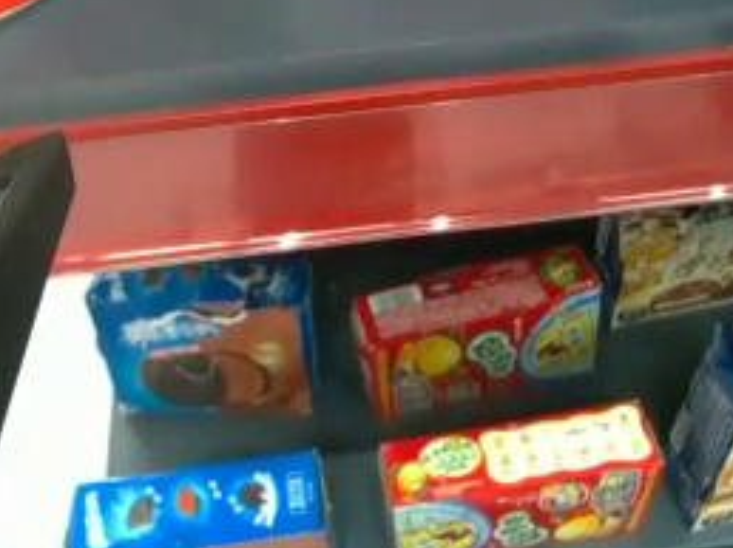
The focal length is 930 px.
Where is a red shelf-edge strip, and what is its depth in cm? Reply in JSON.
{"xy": [424, 157], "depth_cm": 23.7}
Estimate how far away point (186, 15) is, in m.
0.251
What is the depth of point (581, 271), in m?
0.566
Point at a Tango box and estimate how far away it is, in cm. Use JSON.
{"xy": [524, 484], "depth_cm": 49.2}
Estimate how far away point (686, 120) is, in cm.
23.7
